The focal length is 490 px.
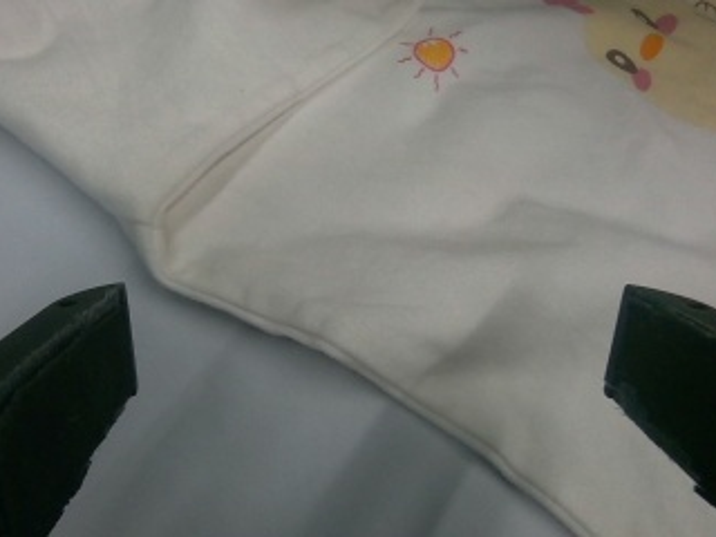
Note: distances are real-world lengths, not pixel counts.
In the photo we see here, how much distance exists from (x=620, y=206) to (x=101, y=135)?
0.161 metres

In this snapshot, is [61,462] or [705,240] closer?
[61,462]

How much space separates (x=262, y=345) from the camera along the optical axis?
12.5cm

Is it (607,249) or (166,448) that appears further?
(607,249)

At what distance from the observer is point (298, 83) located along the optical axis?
156 millimetres

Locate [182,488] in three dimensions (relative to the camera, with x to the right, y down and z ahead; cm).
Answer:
(-4.0, 5.0, 10.7)

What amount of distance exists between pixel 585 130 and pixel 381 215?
8.6 cm

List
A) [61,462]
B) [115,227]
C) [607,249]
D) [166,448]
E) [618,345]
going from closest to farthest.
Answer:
[61,462] → [618,345] → [166,448] → [115,227] → [607,249]

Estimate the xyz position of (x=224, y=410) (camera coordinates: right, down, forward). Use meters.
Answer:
(-0.033, 0.035, 0.116)

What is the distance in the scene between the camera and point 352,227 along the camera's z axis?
140 millimetres

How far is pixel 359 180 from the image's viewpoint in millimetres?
148

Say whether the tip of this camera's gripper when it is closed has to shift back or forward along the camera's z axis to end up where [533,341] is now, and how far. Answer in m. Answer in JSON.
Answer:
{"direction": "forward", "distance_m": 0.023}

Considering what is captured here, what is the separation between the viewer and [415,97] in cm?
16.8

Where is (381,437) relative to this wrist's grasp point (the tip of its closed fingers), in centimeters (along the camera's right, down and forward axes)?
(0.4, 3.4, 0.7)

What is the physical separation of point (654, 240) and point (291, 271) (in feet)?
0.380

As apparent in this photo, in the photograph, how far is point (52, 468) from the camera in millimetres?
60

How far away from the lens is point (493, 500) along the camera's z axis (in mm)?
119

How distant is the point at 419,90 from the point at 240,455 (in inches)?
5.09

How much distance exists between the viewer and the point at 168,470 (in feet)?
0.355

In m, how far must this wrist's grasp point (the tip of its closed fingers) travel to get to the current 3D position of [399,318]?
0.021

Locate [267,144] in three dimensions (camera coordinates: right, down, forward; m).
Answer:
(-0.028, -0.038, 0.148)

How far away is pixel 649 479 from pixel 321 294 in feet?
0.312

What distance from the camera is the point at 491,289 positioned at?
0.463 feet

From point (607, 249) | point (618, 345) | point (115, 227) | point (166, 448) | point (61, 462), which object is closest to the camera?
point (61, 462)

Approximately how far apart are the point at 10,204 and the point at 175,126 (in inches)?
2.00

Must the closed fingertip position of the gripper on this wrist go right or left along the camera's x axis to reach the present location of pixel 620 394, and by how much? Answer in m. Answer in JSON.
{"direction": "right", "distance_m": 0.045}

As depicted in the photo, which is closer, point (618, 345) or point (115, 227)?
point (618, 345)
